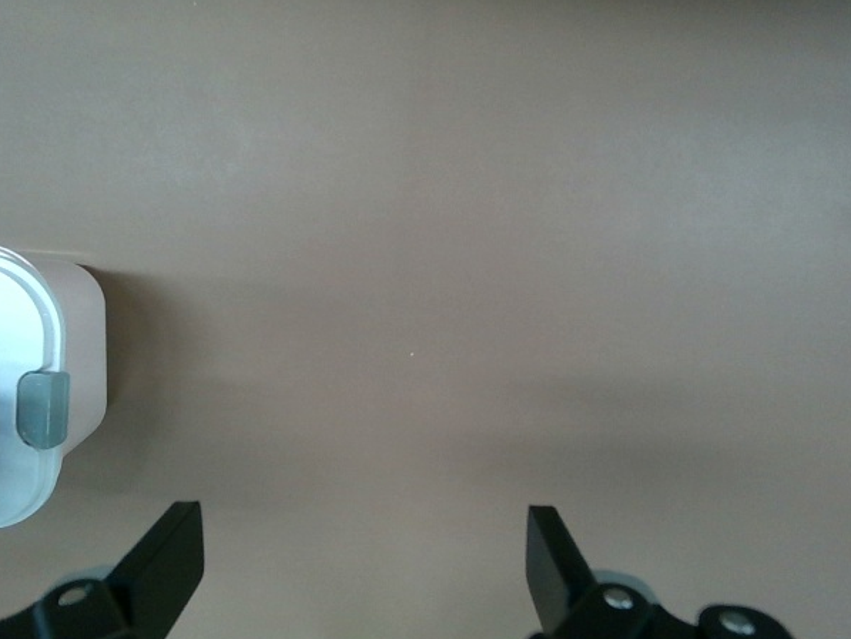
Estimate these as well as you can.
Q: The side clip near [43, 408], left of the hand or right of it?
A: I'm going with left.
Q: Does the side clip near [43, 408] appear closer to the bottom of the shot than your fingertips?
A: No.
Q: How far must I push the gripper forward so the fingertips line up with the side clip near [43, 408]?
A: The side clip near [43, 408]: 283mm.
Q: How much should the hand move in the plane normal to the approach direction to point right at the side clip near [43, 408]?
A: The gripper should go 284mm left and 46mm down.
